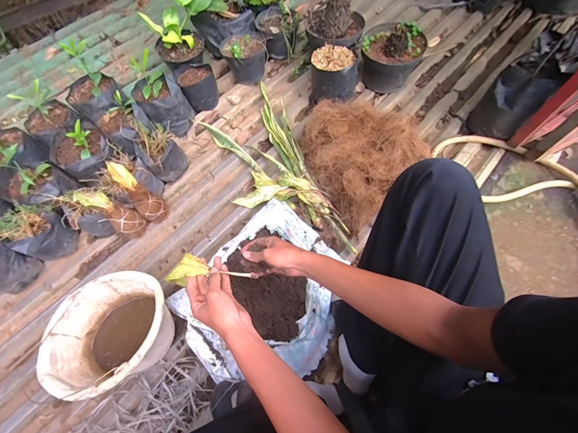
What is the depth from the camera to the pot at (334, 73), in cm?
98.1
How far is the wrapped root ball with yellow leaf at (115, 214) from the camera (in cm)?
77.8
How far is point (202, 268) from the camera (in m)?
0.494
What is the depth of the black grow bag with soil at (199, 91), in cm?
102.2
